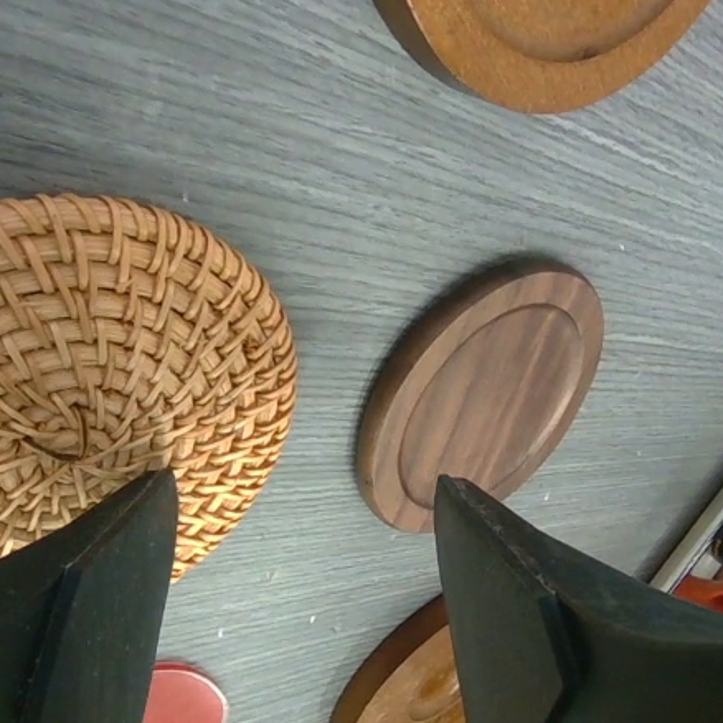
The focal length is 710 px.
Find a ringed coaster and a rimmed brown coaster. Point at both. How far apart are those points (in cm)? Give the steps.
Ringed coaster: pixel (45, 354), depth: about 12.2 cm
Rimmed brown coaster: pixel (487, 372), depth: about 19.4 cm
Difference across the image: about 9.3 cm
Depth difference = 19.4 - 12.2 = 7.2 cm
Straight-line distance = sqrt(difference across the image^2 + depth difference^2) = sqrt(9.3^2 + 7.2^2) = 11.8 cm
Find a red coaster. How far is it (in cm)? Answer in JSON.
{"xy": [185, 708], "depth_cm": 21.0}
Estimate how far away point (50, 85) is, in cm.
10.6
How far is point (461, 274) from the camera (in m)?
0.178
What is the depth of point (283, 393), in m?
0.157
